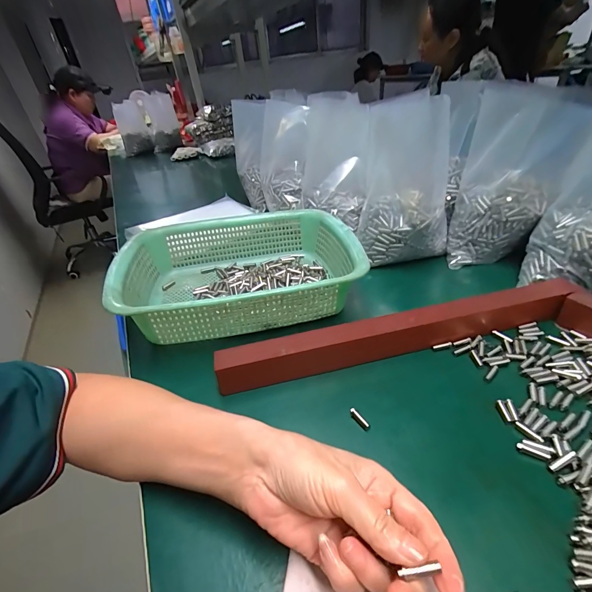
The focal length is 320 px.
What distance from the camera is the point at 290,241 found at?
53.2 centimetres

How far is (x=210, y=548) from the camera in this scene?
0.217 m

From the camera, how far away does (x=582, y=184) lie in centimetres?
37.5

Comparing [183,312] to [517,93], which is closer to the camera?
[183,312]

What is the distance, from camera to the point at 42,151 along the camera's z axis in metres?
1.771

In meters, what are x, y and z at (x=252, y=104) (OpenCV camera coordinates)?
(-0.091, -0.396, 0.668)

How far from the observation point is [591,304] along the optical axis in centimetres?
33.2

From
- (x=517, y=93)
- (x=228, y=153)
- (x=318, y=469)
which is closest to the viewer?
(x=318, y=469)

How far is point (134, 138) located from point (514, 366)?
62.51 inches

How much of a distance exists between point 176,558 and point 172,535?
0.014m

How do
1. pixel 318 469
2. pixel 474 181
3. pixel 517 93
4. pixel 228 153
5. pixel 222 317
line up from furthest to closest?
pixel 228 153 → pixel 474 181 → pixel 517 93 → pixel 222 317 → pixel 318 469

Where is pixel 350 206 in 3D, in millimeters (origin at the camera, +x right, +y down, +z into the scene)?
(89, -147, 530)

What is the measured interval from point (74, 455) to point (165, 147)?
1.492m

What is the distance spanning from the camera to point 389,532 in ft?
0.544

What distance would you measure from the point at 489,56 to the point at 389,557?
4.837ft

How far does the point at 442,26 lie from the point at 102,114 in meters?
1.774

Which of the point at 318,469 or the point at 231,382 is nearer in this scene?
the point at 318,469

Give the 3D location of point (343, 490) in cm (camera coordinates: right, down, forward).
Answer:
(2.6, 10.6, 17.6)

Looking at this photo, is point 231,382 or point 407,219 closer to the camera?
point 231,382

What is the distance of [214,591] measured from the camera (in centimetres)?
19.8

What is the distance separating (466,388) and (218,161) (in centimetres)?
126.2

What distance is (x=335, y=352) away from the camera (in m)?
0.323

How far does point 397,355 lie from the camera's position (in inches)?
13.66
